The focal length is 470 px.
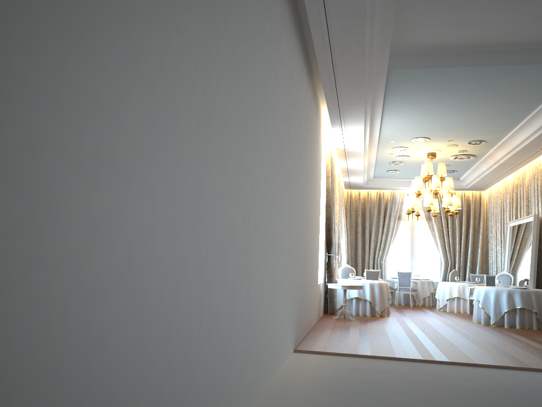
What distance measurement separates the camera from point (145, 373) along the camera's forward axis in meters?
1.99

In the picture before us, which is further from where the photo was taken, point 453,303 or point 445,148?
point 453,303

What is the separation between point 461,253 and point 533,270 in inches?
214

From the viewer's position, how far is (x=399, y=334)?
843 centimetres

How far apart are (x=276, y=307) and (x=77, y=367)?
3663 mm

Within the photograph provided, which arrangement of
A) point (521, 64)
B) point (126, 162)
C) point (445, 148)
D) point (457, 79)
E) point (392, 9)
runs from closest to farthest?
point (126, 162), point (392, 9), point (521, 64), point (457, 79), point (445, 148)

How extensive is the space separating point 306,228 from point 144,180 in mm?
5851

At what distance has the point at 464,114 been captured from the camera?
9501 millimetres

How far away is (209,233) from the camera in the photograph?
9.15 ft

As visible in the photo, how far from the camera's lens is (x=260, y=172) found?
4.13 meters

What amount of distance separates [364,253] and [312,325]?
9163 millimetres

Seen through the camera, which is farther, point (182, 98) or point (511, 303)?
point (511, 303)

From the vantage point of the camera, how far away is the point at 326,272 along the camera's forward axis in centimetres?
1194

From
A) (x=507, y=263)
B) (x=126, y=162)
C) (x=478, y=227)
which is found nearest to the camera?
(x=126, y=162)

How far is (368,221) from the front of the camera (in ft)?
57.2

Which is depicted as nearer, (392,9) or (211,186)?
(211,186)

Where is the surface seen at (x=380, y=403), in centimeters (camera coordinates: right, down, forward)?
(98, 178, 420)

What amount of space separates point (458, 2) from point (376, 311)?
7415 millimetres

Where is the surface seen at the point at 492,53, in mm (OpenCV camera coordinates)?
(3427, -2322, 7262)

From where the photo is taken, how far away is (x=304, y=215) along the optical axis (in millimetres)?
7362

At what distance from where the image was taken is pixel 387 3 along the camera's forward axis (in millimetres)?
5577

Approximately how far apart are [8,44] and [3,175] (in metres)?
0.33

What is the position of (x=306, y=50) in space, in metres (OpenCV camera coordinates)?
(0.54, -2.35, 7.19)
